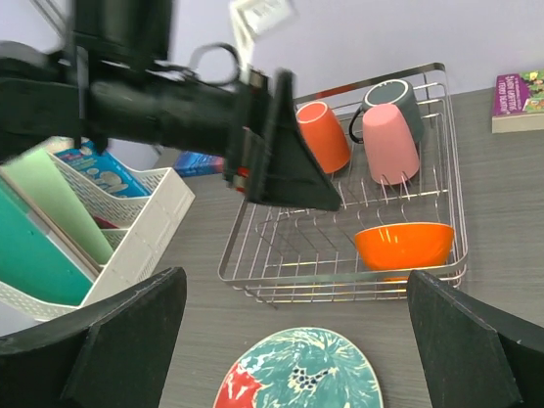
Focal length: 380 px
**If you guide a person sharing the camera's view toward the pink handleless cup by clock directions, with 12 straight ahead, is it closer to 3 o'clock or 9 o'clock?
A. 3 o'clock B. 9 o'clock**
A

**If the two vertical halves of the frame changed places, would the pink handleless cup be found to the right of the centre line?
A. no B. yes**
A

